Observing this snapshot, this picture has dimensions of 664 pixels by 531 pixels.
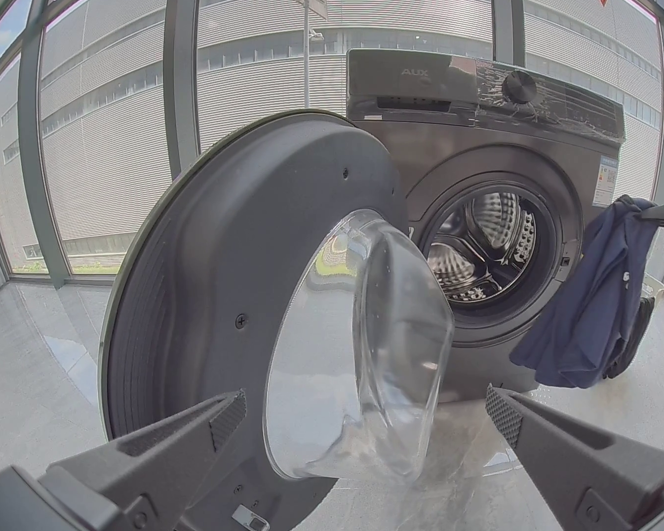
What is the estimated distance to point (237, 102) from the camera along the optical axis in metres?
1.058

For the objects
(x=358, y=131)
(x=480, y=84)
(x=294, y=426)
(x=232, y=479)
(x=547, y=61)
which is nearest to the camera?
(x=232, y=479)

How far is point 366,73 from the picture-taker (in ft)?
1.129

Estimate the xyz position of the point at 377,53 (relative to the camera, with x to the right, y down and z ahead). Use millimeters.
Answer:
(65, -340, 332)

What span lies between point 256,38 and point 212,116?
0.420 metres

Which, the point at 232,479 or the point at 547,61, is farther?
the point at 547,61

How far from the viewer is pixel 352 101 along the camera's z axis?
0.368m

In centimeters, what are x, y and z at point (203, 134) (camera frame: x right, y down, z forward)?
(-65.1, -64.2, 113.2)

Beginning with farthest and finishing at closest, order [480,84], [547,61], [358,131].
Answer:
1. [547,61]
2. [480,84]
3. [358,131]

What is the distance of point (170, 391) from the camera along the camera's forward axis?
0.107 meters

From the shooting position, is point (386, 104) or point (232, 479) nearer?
point (232, 479)

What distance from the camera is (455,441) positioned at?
0.546 meters

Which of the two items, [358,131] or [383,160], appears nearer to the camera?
[358,131]

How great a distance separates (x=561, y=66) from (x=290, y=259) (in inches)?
64.51

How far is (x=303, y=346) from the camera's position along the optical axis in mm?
168

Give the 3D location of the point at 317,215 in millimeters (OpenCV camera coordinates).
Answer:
(-10, -33, 166)

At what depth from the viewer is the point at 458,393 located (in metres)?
0.626

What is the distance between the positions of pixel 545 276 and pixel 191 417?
64.5cm

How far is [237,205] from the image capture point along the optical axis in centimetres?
11.0

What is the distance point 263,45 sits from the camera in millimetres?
936

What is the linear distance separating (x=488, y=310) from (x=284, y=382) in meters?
0.555

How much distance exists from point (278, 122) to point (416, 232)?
0.367 meters

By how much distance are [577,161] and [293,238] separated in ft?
1.850
